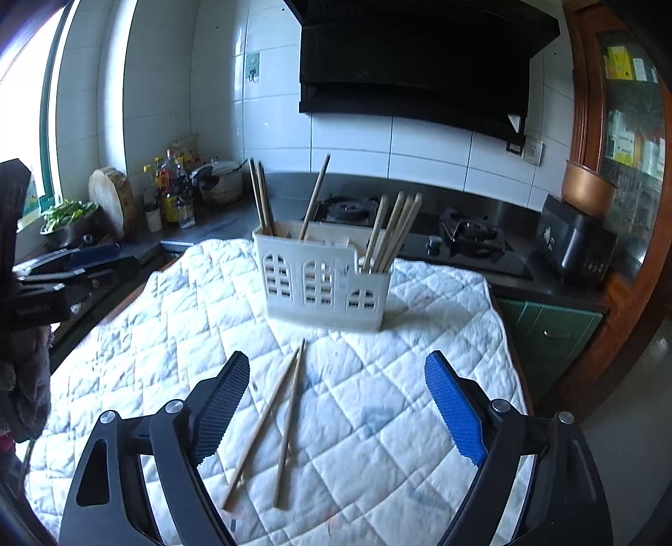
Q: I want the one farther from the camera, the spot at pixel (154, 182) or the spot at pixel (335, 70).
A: The spot at pixel (154, 182), I'd say.
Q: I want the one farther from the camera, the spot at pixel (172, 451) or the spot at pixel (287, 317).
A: The spot at pixel (287, 317), I'd say.
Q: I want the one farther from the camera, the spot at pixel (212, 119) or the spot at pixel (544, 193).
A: The spot at pixel (212, 119), I'd say.
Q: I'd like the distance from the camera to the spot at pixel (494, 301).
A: 477 mm from the camera.
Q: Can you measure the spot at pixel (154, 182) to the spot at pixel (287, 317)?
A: I get 909 mm.
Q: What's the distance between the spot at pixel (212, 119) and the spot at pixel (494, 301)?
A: Looks like 1337 mm.
